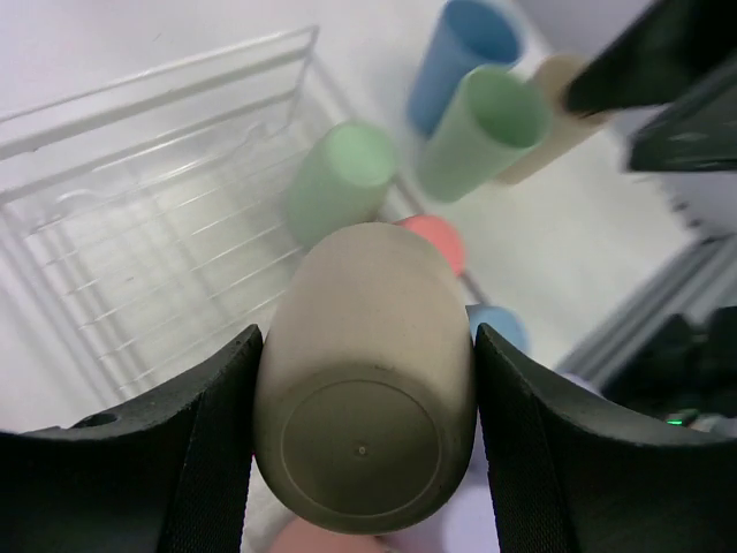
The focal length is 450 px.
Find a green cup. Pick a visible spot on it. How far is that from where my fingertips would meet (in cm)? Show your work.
Where the fingertips would meet: pixel (370, 335), depth ~ 14.9 cm
Green cup: pixel (495, 121), depth ~ 44.4 cm
Forward = object depth - fingertip depth = 44.4 - 14.9 = 29.5 cm
Right of the fingertips ~ 12.1 cm
Down from the fingertips ~ -17.4 cm
Straight-line distance = sqrt(forward**2 + right**2 + down**2) = sqrt(29.5**2 + 12.1**2 + (-17.4)**2) = 36.3 cm
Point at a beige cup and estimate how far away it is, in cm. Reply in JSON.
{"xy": [364, 408], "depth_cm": 10.1}
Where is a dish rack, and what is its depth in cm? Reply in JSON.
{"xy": [146, 241], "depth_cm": 38.8}
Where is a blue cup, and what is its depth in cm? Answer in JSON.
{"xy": [475, 35], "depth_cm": 45.6}
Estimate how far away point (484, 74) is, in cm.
40.8
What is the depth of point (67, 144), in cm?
39.5
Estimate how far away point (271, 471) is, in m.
0.107
